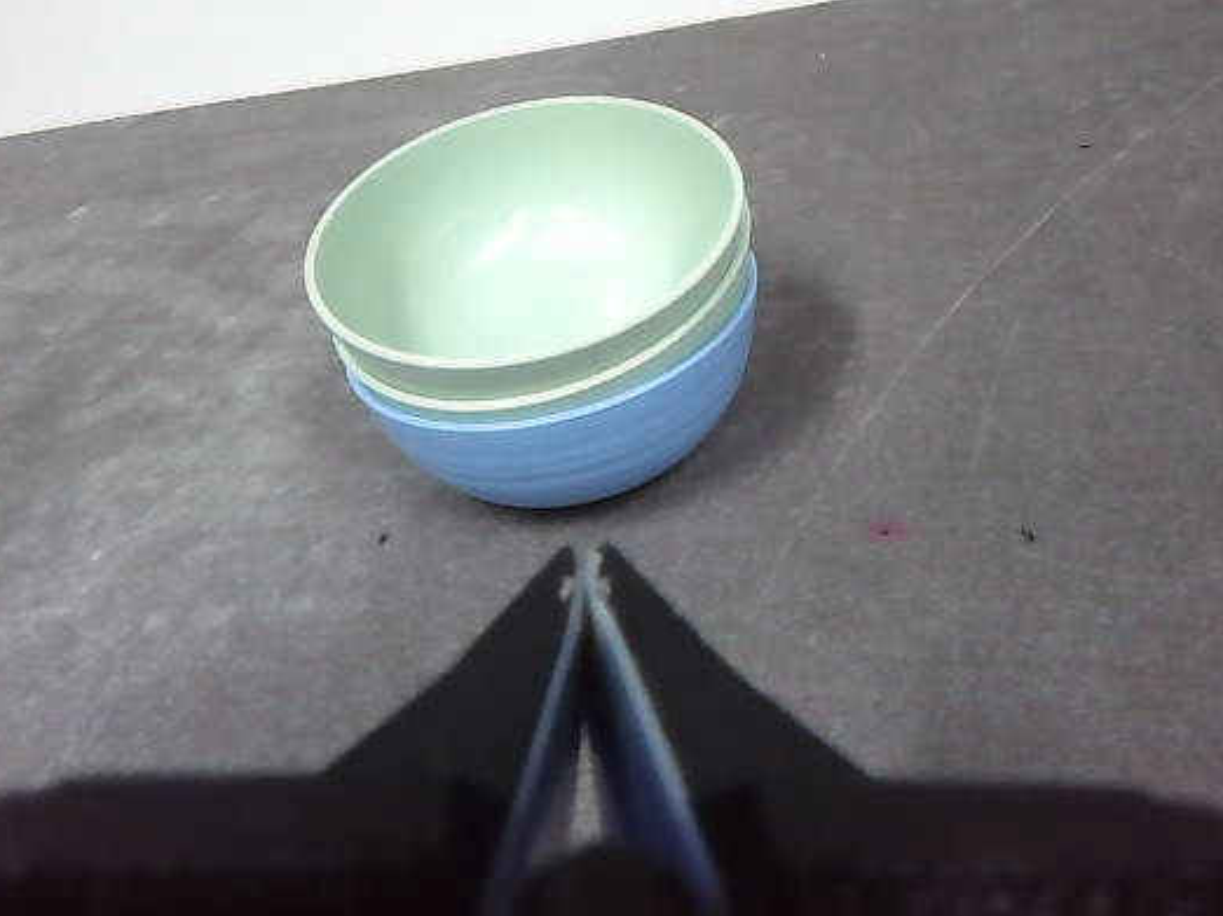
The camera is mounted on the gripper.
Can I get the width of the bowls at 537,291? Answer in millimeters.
123 mm

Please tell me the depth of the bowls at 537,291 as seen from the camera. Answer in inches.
14.9 in

